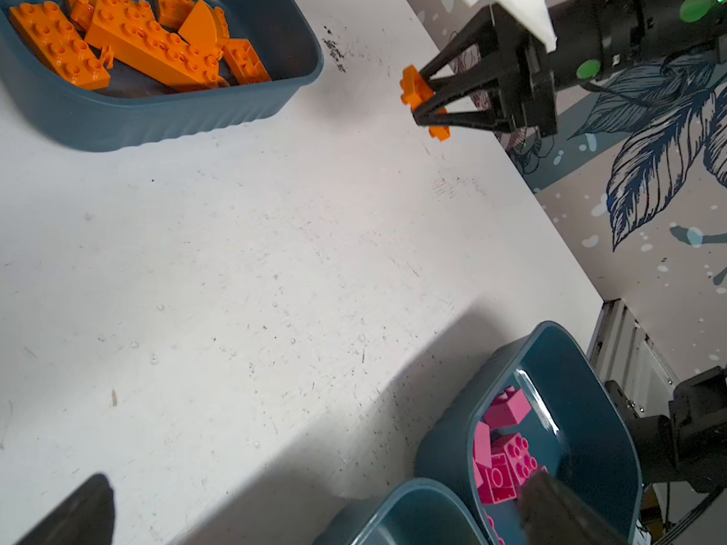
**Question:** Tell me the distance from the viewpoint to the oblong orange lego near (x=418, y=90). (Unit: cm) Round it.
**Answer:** 36cm

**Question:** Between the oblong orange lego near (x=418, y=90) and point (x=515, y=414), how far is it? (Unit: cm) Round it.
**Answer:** 28cm

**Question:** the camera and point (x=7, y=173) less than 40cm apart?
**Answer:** yes

